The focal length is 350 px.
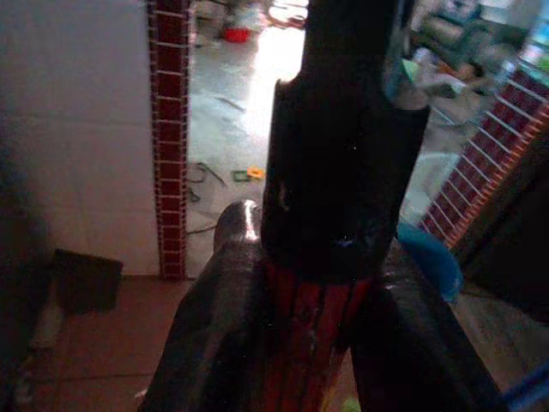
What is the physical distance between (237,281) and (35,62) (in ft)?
2.468

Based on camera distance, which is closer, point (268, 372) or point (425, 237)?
point (268, 372)

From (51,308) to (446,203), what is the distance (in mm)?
1211

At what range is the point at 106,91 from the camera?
2.194 ft

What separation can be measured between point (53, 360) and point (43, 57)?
2.227 ft

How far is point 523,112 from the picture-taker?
0.931m

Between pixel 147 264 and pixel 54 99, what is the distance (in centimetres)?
51.4

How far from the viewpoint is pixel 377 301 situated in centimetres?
6.3

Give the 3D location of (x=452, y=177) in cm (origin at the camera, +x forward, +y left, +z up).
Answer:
(116.0, -58.5, 9.1)

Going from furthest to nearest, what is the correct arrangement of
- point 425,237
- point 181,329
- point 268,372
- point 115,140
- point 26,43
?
point 425,237 → point 115,140 → point 26,43 → point 268,372 → point 181,329

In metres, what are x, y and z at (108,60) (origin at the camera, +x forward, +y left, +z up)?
(0.632, 0.307, 0.262)

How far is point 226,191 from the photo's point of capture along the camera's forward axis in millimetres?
1392

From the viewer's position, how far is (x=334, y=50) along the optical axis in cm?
5.5

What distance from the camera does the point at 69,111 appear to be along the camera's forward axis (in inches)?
27.08

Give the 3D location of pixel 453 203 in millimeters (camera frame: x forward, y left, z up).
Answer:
(1153, -584, 2)

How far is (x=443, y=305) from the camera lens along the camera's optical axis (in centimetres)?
6.2

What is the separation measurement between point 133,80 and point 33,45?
166 mm

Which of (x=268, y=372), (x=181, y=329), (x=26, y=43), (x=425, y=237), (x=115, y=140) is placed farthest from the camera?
(x=425, y=237)

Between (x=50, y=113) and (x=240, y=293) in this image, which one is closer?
(x=240, y=293)

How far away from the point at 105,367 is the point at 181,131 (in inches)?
23.43

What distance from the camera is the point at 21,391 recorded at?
77.7cm

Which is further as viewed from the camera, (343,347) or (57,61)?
(57,61)

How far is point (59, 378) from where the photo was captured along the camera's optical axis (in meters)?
0.808
